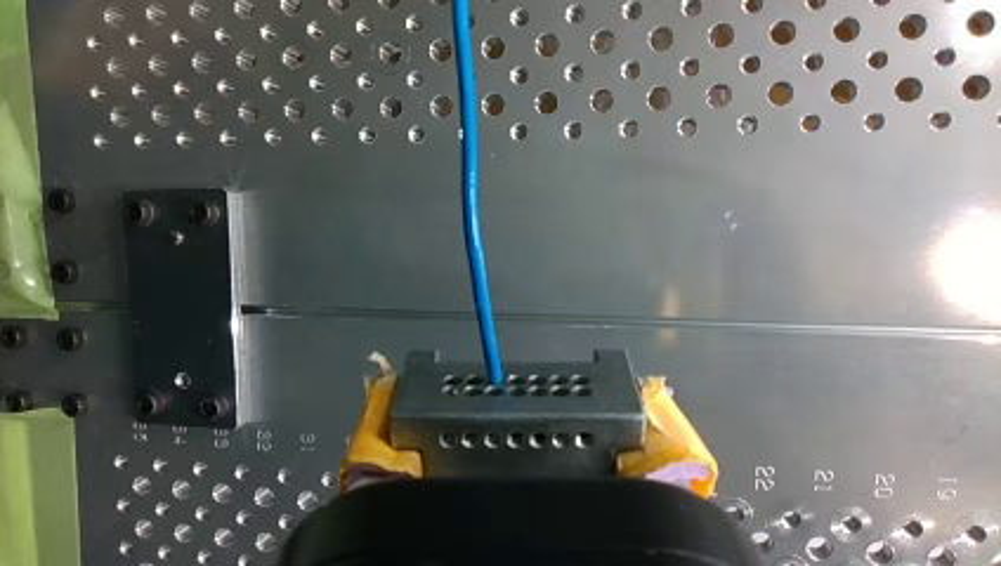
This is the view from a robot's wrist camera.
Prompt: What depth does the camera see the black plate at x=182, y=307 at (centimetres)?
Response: approx. 29.7 cm

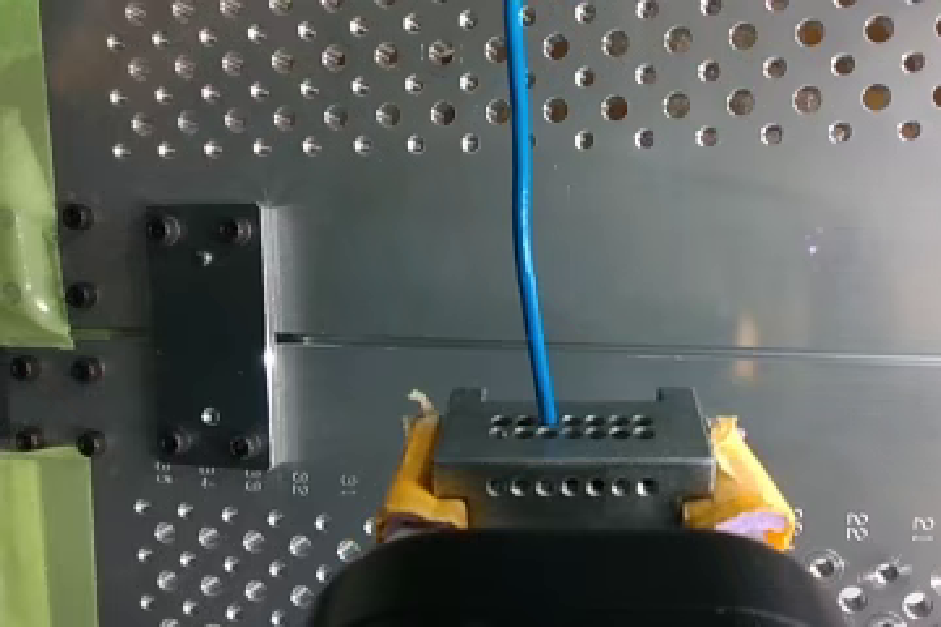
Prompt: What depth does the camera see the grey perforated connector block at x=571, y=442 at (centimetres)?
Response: approx. 11.7 cm

